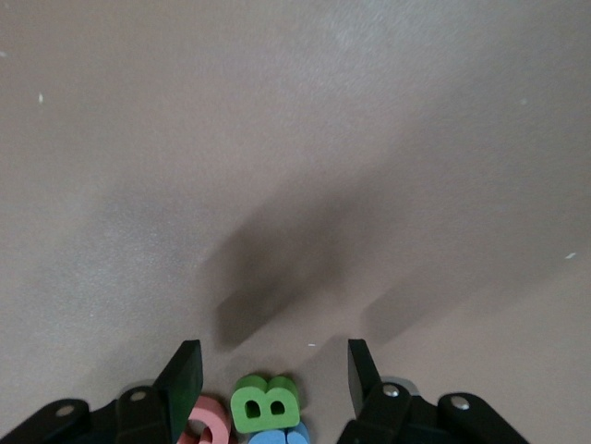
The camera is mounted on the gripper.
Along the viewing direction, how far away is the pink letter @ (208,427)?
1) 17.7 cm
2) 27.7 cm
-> 1) 17.7 cm
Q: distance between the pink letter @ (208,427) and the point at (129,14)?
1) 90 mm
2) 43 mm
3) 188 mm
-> 3) 188 mm
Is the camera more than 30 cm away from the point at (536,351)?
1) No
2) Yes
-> 1) No
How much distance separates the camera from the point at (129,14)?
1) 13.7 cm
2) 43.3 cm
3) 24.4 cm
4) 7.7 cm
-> 1) 13.7 cm
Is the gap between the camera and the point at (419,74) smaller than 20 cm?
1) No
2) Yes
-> 2) Yes
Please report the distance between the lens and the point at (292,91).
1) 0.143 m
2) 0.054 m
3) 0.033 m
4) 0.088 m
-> 1) 0.143 m
